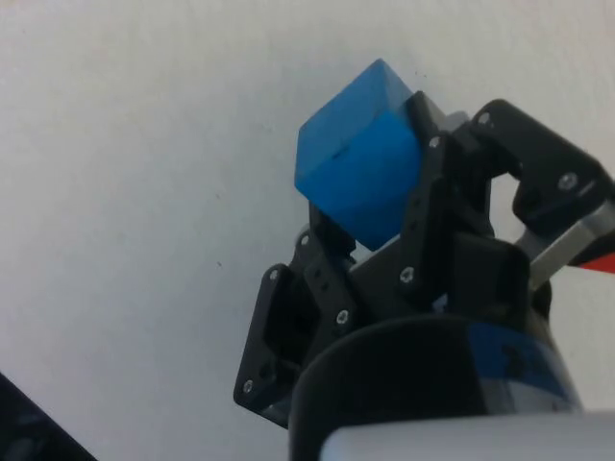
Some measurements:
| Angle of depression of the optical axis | 56° |
